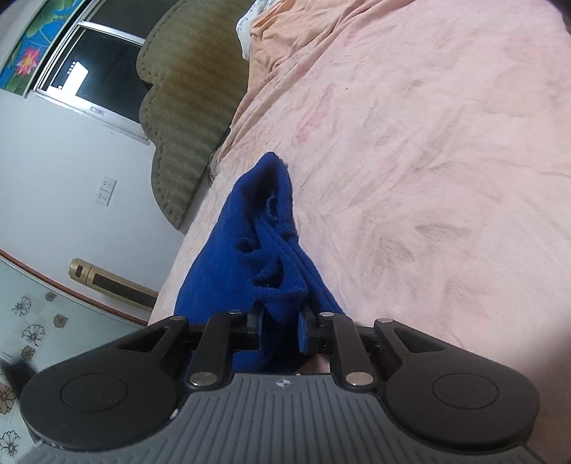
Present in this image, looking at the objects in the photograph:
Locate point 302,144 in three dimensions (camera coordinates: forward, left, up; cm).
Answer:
(26.7, -2.0, 9.9)

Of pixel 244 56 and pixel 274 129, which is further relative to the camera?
pixel 244 56

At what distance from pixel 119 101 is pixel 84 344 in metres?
1.461

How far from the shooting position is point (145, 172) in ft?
4.589

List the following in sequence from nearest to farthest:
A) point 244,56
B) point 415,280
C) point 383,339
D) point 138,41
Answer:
point 383,339 < point 415,280 < point 244,56 < point 138,41

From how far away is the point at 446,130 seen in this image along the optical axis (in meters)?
0.111

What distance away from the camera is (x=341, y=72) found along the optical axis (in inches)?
9.70

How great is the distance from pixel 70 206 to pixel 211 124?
1044 mm

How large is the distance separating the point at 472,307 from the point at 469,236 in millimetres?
29

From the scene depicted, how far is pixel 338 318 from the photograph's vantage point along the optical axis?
0.094m

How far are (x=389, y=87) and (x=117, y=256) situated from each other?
1737 millimetres

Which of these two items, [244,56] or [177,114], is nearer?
[244,56]

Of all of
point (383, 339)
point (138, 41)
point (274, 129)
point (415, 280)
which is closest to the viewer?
point (383, 339)

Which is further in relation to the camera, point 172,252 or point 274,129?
point 172,252

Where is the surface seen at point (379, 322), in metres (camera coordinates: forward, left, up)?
(0.090, -0.036, -0.031)

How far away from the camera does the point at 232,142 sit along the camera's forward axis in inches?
26.22

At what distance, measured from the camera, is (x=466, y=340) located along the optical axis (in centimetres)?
7.3

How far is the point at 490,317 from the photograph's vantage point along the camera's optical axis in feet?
0.225

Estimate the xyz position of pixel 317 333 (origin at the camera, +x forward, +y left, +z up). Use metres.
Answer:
(0.093, -0.013, -0.034)

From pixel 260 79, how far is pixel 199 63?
930mm

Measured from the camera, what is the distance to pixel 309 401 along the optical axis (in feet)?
0.163

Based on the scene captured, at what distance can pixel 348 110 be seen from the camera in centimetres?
20.6

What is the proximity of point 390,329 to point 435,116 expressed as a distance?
0.117 meters
